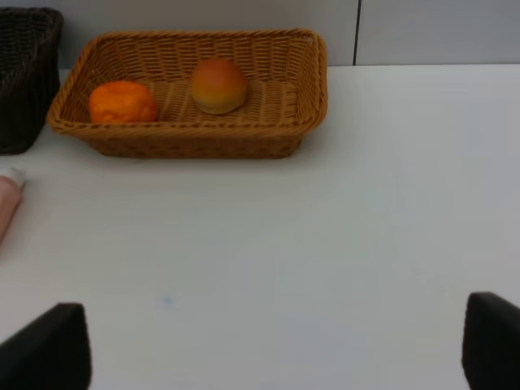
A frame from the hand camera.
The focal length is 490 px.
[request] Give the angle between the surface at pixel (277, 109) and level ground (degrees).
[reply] 1 deg
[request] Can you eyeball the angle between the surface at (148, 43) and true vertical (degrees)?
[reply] 10 deg
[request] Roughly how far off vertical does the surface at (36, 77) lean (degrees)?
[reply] 22 deg
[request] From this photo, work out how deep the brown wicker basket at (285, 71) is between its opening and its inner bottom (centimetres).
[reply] 5.9cm
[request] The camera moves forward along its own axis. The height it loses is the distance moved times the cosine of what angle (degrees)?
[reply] 43 deg
